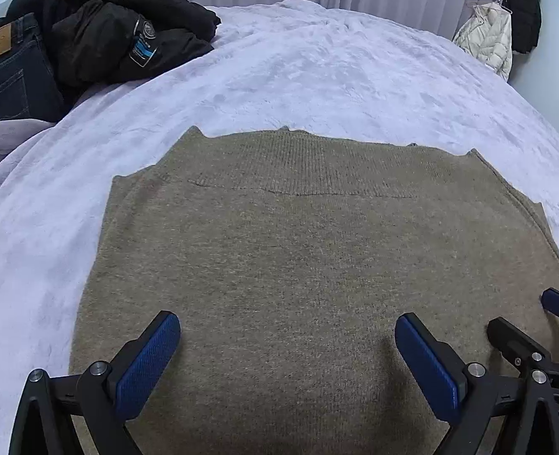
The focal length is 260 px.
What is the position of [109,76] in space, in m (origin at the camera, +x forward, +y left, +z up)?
(0.318, 0.293, 0.264)

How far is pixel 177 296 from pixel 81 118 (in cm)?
35.0

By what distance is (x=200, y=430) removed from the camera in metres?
0.091

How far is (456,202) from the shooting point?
7.42 inches

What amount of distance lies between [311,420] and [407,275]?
10.2cm

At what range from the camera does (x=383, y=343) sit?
12.0 centimetres

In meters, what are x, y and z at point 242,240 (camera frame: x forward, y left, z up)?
(0.157, 0.022, -0.008)

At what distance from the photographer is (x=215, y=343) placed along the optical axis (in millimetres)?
121

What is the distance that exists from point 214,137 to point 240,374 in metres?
0.205

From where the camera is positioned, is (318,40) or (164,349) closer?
(164,349)

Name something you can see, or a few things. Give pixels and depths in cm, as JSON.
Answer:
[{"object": "brown sweater", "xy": [304, 267], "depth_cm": 15.0}, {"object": "bed", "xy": [325, 77], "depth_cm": 31.0}]

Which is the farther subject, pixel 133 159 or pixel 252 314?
pixel 133 159

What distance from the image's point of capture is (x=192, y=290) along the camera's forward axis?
136 mm

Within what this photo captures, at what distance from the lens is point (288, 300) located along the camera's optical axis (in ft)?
0.451

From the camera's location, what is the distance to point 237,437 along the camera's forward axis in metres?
0.090

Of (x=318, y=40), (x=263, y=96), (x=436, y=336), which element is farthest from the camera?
(x=318, y=40)

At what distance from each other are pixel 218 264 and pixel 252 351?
0.177ft

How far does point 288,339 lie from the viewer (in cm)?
12.4
